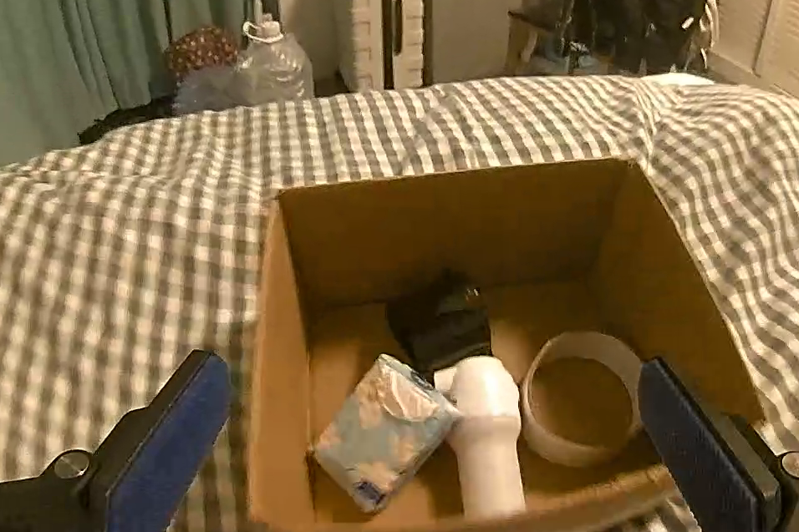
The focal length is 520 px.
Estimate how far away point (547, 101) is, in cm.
49.2
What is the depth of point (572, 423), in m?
0.286
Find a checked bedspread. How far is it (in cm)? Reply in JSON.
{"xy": [34, 268], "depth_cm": 26.5}
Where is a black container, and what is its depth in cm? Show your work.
Location: (441, 322)
Edge pixels: (397, 342), (484, 305)
Apparent span = √((484 - 397)² + (342 - 305)²) = 95 px
Real span ≈ 5.6 cm
Distance = focal length · real span / apparent span = 520 · 5.6 / 95 = 30.7 cm
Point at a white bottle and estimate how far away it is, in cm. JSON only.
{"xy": [491, 438], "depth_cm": 25.4}
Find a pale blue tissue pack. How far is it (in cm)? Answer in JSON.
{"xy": [383, 431], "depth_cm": 24.5}
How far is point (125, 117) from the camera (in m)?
1.871
